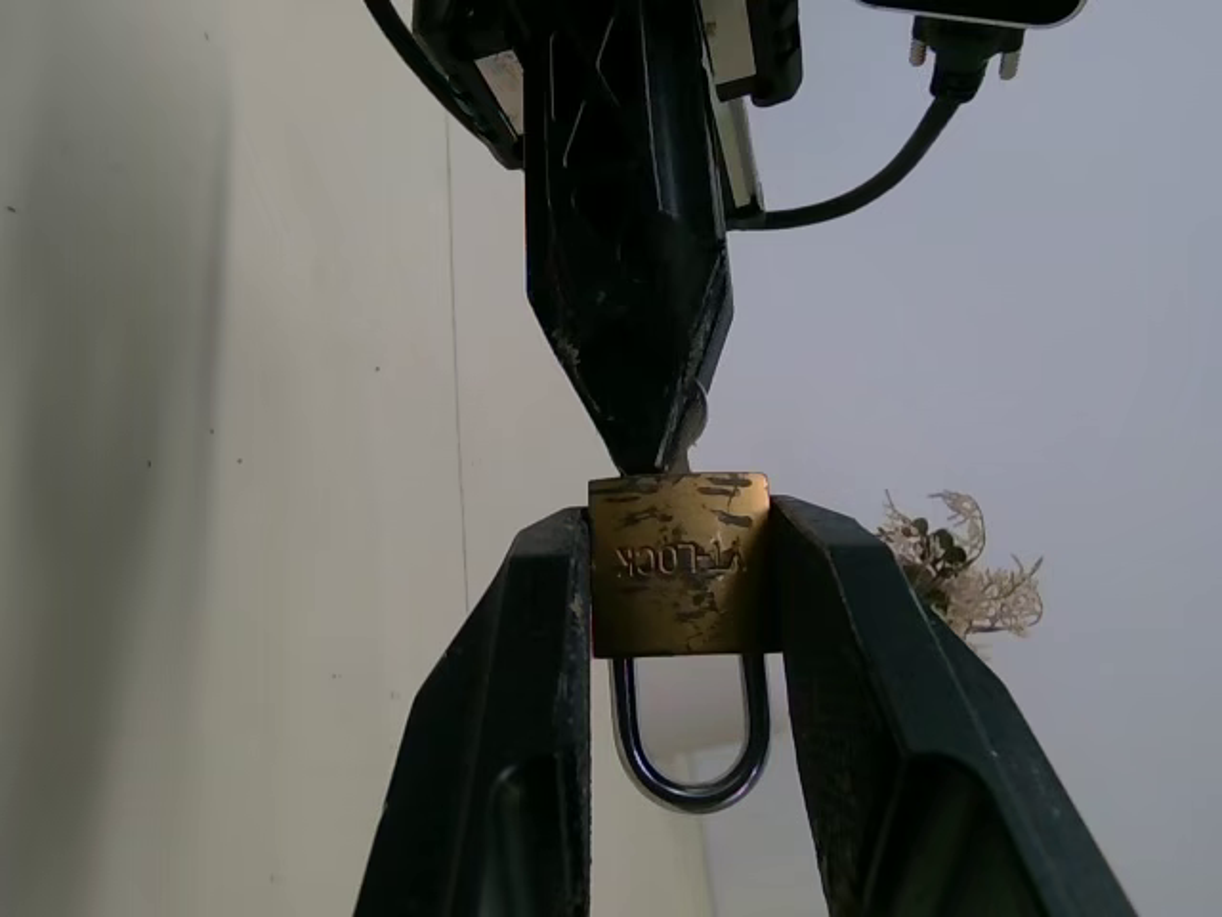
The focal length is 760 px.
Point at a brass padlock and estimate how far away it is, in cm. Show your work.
Position in the image: (676, 564)
Edge pixels: (678, 475), (684, 654)
Span in the image = sqrt((684 - 678)^2 + (654 - 475)^2) = 179 px
True span ≈ 2.2 cm
Distance from the camera = focal length * true span / span in the image = 760 * 2.2 / 179 = 9.3 cm
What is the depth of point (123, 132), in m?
0.23
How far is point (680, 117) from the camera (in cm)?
10.1
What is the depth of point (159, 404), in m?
0.21
